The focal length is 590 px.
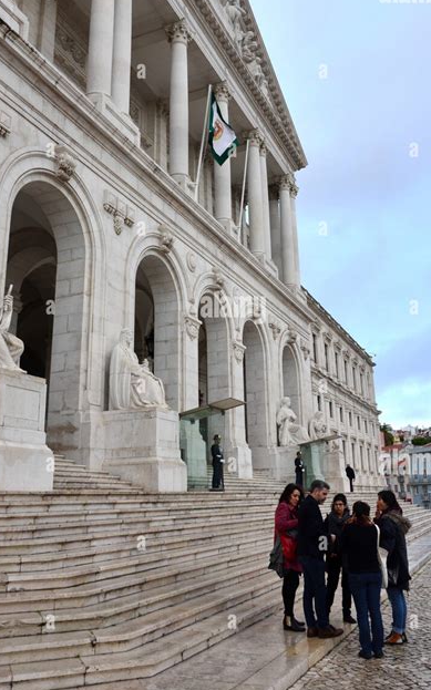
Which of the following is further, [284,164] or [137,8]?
[284,164]

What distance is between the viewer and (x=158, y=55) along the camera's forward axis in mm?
24227

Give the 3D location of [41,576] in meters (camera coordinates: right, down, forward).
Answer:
(-1.88, 2.51, 6.47)

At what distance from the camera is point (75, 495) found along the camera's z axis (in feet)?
29.9

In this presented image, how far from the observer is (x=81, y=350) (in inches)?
566

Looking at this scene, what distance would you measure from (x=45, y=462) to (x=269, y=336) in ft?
59.7

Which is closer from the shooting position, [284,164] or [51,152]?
[51,152]

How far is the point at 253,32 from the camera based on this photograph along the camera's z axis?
29345 millimetres

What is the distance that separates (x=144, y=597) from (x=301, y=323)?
25.2m

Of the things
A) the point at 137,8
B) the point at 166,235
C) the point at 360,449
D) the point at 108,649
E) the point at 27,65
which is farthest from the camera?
the point at 360,449

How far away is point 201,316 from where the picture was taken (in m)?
22.8

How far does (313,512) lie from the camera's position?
21.1 feet

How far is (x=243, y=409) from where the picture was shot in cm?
2388

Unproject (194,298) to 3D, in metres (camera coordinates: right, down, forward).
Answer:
(-0.71, -1.58, 19.91)

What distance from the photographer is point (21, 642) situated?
542cm

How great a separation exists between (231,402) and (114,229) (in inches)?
224

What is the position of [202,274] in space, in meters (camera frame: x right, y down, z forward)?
(-0.46, -2.49, 20.63)

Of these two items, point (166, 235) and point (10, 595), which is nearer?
point (10, 595)

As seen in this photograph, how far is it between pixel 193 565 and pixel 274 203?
29162 mm

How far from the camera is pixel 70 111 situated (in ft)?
48.3

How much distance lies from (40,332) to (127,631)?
2091 centimetres

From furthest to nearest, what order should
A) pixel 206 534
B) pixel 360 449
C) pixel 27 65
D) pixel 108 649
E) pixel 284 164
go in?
pixel 360 449
pixel 284 164
pixel 27 65
pixel 206 534
pixel 108 649

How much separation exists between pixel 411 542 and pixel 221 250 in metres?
12.1
